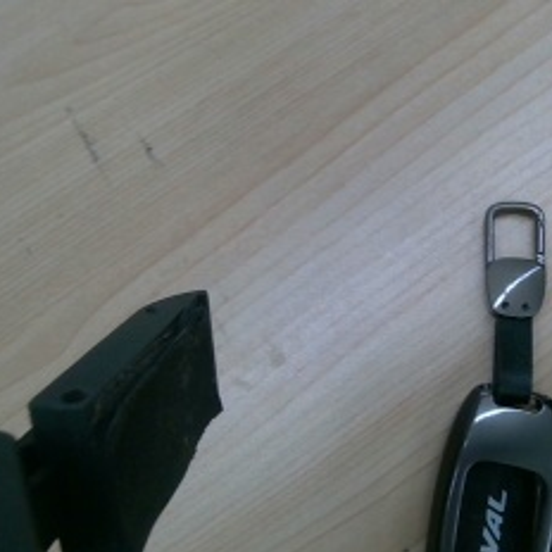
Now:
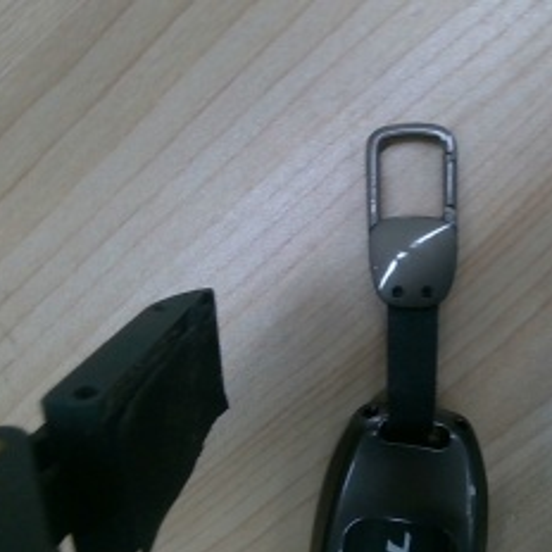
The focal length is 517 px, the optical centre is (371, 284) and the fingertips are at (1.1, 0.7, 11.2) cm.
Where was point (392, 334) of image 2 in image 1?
[499, 338]
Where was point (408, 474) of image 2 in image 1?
[512, 430]
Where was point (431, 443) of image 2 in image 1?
[530, 408]
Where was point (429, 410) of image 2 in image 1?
[527, 388]
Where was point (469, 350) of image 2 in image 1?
out of view
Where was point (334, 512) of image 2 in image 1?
[457, 458]
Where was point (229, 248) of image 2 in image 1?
[387, 276]
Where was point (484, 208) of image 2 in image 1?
out of view
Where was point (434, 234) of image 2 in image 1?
[530, 270]
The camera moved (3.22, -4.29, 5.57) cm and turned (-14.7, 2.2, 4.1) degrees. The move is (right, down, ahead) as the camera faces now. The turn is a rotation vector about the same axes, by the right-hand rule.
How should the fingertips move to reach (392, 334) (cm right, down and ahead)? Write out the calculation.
Same point in image 1: (499, 338)
Lens distortion: small
Without the rotation = (499, 338) rotated by (14.7, -2.2, -4.1) degrees = (478, 196)
Parallax in y = 196 - 334 = -138 px
Pixels from centre = 196 - 284 = -88 px
Depth = (focal length * move down - pixels from centre * move ahead) / parallax = (517 * (-4.29) - (-88) * 5.57) / (-138) = (-2217.93 - (-490.16)) / (-138) = -1727.77 / (-138) = 12.5 cm
Right of the camera = (x - centre x) * depth / focal length = (392 - 371) * 12.5 / 517 = 0.5 cm
Down from the camera = (y - centre y) * depth / focal length = (334 - 284) * 12.5 / 517 = 1.2 cm
From the fingertips = (right, down, depth) - fingertips = (0.5, 1.2, 12.5) - (1.1, 0.7, 11.2) = (-0.6, 0.5, 1.3) cm
Between the fingers? maybe
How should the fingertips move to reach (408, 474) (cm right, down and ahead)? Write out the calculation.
Same point in image 1: (512, 430)
Lens distortion: small
Without the rotation = (512, 430) rotated by (14.7, -2.2, -4.1) degrees = (491, 284)
Parallax in y = 284 - 474 = -190 px
Pixels from centre = 284 - 284 = 0 px
Depth = (focal length * move down - pixels from centre * move ahead) / parallax = (517 * (-4.29) - 0 * 5.57) / (-190) = (-2217.93 - 0) / (-190) = -2217.93 / (-190) = 11.7 cm
Right of the camera = (x - centre x) * depth / focal length = (408 - 371) * 11.7 / 517 = 0.8 cm
Down from the camera = (y - centre y) * depth / focal length = (474 - 284) * 11.7 / 517 = 4.3 cm
From the fingertips = (right, down, depth) - fingertips = (0.8, 4.3, 11.7) - (1.1, 0.7, 11.2) = (-0.3, 3.6, 0.5) cm
Between the fingers? no
